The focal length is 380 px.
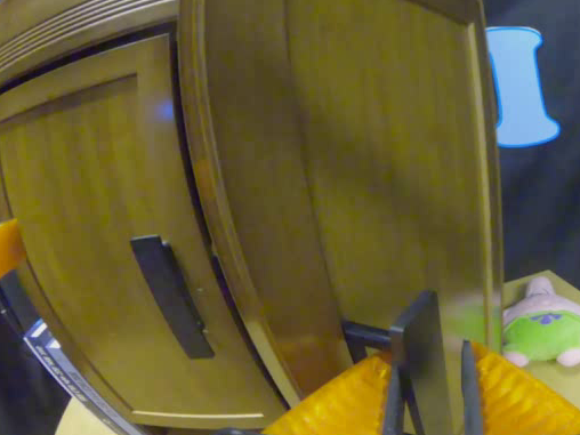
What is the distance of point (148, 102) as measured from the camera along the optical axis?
280 mm

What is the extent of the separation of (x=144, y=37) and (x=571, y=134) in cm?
82.8

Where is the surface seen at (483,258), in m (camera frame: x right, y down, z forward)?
(0.187, 0.049, 0.318)

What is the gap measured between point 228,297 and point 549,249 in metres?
0.771

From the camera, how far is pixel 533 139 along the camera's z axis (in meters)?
0.616

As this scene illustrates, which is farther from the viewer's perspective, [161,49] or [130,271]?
[130,271]

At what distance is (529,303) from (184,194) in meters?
0.563

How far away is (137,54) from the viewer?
0.872ft

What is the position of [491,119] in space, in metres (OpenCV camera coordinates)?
(0.180, -0.105, 0.284)

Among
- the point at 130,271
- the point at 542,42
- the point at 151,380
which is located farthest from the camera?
the point at 542,42

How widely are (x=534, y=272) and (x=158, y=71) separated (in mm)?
900

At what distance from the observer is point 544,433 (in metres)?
0.063

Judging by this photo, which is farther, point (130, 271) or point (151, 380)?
point (151, 380)

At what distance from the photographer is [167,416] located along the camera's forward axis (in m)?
0.428

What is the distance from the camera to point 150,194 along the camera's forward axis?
12.07 inches

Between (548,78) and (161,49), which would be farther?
(548,78)

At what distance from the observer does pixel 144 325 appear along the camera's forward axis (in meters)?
0.360

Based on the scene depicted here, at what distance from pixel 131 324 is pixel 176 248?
12.8cm

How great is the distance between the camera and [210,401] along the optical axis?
16.03 inches

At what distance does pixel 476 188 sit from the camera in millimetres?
290

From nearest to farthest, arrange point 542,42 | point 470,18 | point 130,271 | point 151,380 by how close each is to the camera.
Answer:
point 470,18 < point 130,271 < point 151,380 < point 542,42

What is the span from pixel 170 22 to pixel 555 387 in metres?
0.711

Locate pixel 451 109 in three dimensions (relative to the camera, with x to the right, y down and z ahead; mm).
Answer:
(118, -95, 244)
